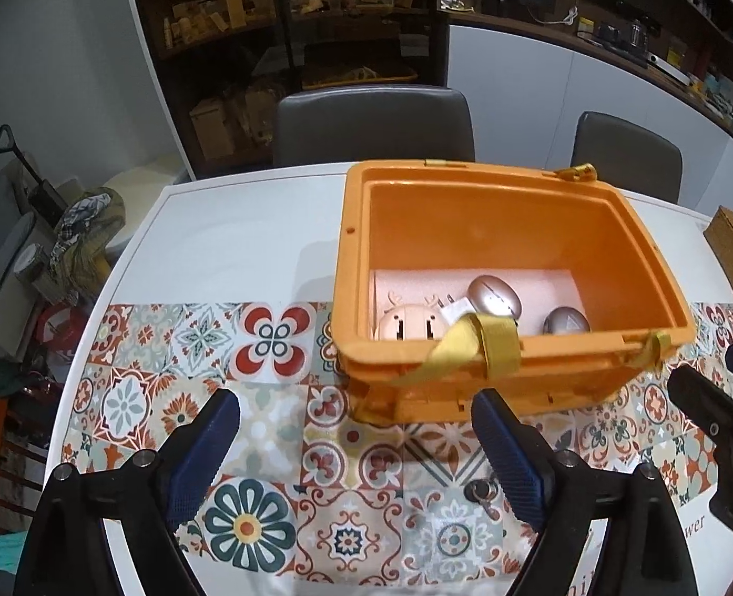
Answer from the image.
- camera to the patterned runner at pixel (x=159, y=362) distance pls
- It's roughly 32.6 cm from the lens.
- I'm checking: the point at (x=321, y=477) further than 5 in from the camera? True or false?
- true
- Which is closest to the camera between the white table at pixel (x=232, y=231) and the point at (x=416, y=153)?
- Should be the white table at pixel (x=232, y=231).
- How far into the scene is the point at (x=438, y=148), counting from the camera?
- I'd estimate 56.0 cm.
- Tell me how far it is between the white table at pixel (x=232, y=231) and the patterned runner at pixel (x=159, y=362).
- Approximately 22.3 cm.
